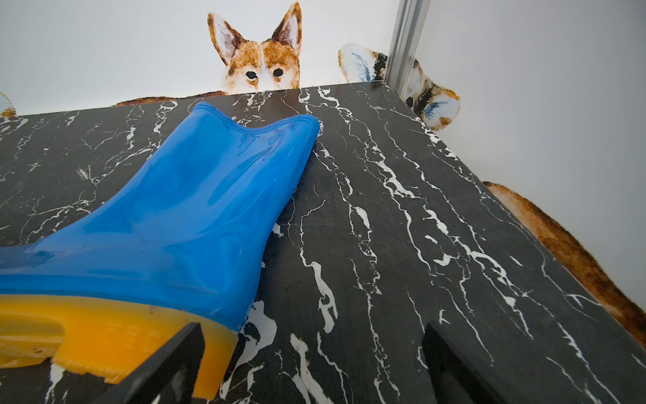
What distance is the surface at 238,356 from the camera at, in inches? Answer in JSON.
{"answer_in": 5.9}
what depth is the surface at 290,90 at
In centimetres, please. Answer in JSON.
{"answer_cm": 39.7}
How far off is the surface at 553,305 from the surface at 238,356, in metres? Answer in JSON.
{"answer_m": 0.234}
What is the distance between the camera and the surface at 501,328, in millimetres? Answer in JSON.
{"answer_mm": 161}
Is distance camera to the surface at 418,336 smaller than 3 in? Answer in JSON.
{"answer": false}
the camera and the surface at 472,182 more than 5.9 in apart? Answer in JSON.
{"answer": true}
